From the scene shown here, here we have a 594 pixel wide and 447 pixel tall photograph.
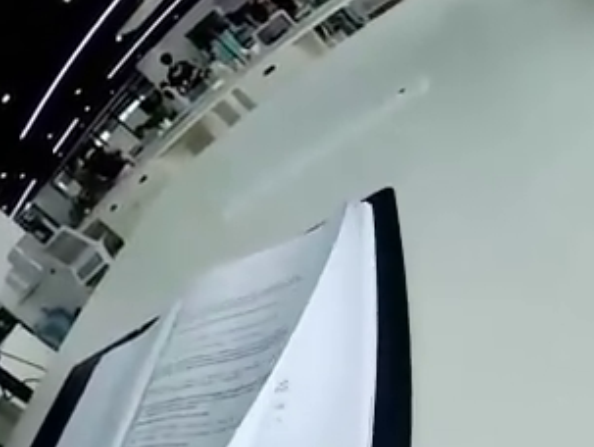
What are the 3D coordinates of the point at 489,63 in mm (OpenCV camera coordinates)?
(181, -152, 332)

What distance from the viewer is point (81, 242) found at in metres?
3.04

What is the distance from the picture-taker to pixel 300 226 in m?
0.34

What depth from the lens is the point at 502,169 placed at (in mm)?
221

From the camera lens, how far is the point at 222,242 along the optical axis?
44.8 centimetres

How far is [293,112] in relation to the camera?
2.273 feet

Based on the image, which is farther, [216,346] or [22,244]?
[22,244]

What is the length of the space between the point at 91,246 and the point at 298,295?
3.26 m

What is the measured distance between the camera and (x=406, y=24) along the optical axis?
65.4 centimetres

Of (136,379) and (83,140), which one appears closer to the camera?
(136,379)

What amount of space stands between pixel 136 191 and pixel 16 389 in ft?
7.24

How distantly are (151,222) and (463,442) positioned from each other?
0.83 meters

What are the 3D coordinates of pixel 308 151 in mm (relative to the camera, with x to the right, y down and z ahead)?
(16, -83, 476)

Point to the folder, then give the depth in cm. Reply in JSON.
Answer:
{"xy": [383, 342], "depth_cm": 18.4}

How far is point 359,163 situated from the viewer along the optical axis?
357 mm

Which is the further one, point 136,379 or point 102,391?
point 102,391

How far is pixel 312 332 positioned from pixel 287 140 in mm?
406

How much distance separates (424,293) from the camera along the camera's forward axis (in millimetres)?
194
